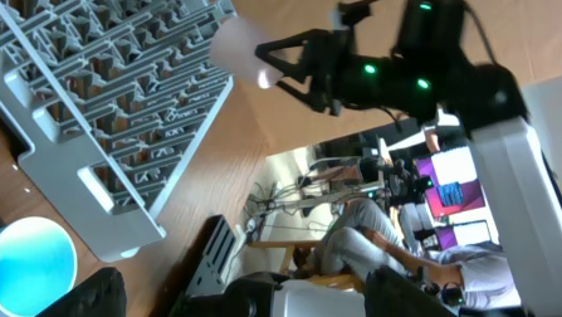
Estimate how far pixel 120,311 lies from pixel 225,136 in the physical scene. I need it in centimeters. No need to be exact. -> 75 cm
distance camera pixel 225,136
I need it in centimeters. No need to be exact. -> 83 cm
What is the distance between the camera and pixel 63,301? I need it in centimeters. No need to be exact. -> 7 cm
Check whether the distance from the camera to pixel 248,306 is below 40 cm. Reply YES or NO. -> NO
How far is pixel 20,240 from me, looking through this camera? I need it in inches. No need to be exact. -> 13 in
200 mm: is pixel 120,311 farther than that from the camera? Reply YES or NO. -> NO
